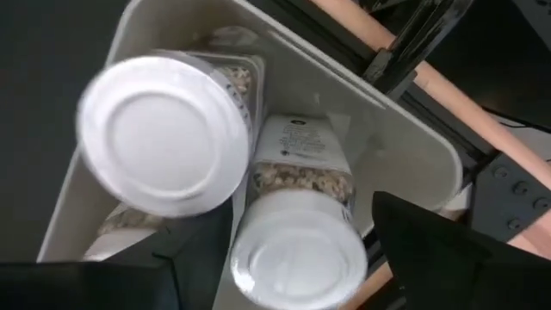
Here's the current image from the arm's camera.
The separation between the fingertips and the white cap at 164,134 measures 6 cm.
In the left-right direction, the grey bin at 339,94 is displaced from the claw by 3 cm right.
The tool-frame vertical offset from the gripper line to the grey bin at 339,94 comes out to 3 cm up.
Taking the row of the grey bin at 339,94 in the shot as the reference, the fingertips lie below it.
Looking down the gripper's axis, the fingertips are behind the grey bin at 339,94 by 7 cm.
